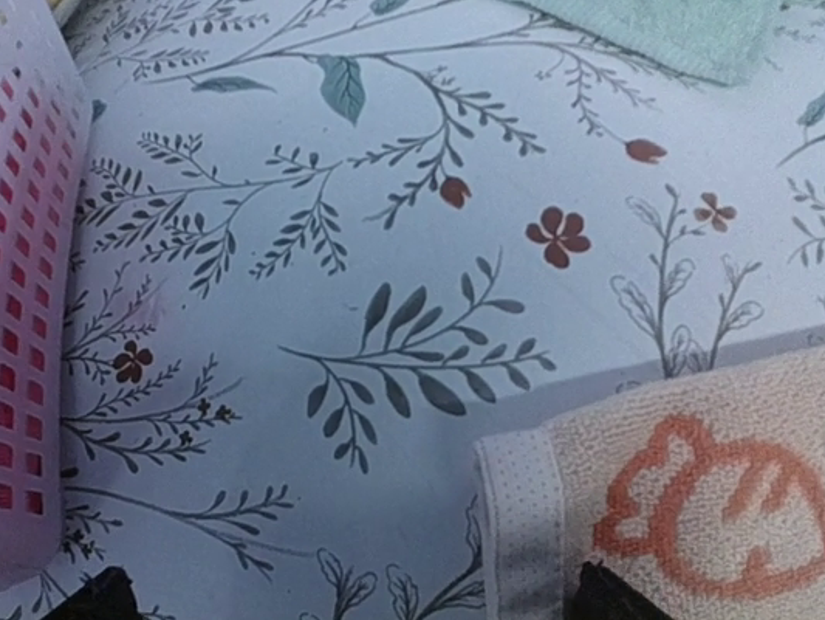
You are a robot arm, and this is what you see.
Q: Which image direction, left or right, takes a centred tool away from the cloth located at (705,484)?
A: left
Q: To remove the part of the green towel located at (697,22) from the shot by discarding one half, right or left, which half goes?
A: right
